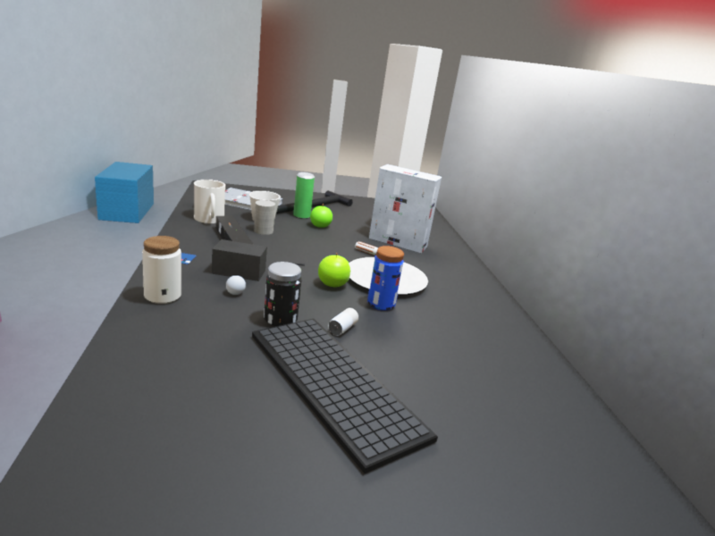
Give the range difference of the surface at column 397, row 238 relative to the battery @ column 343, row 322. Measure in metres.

0.48

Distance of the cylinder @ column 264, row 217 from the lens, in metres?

1.37

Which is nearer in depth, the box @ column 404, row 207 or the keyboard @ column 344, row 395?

keyboard

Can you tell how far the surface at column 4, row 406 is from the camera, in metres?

1.86

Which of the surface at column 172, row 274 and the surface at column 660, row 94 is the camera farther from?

surface at column 172, row 274

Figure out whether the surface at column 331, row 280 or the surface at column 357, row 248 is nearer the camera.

surface at column 331, row 280

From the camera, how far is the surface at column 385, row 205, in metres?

1.42

